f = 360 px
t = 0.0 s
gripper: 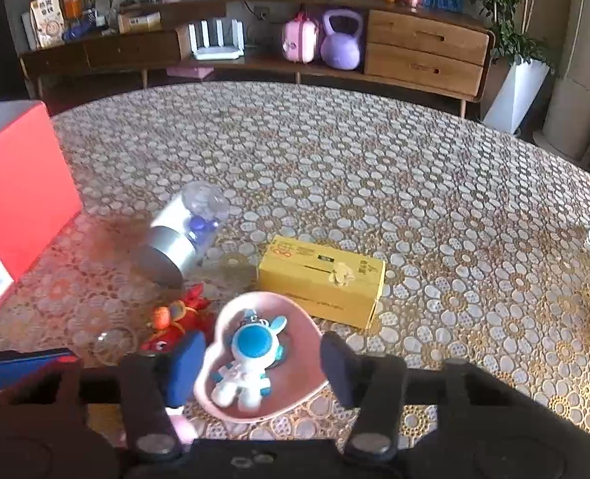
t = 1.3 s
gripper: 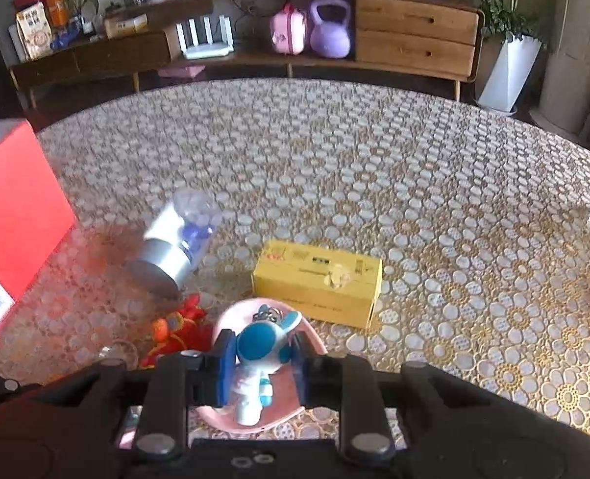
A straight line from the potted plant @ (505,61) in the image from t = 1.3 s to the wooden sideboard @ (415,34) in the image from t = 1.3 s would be 410 millimeters long.
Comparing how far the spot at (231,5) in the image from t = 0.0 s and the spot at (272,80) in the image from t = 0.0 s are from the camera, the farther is the spot at (272,80) in the image from t = 0.0 s.
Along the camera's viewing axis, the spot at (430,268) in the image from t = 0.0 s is 254 millimeters out.
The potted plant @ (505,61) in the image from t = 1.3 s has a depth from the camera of 1218 millimeters.
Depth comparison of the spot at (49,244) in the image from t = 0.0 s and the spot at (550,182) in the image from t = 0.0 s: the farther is the spot at (550,182) in the image from t = 0.0 s.
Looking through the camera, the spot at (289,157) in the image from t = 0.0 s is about 349 millimeters away.
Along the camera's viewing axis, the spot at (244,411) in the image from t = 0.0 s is 163 millimeters out.
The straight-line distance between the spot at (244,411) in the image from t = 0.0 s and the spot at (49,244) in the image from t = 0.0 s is 222 millimeters.
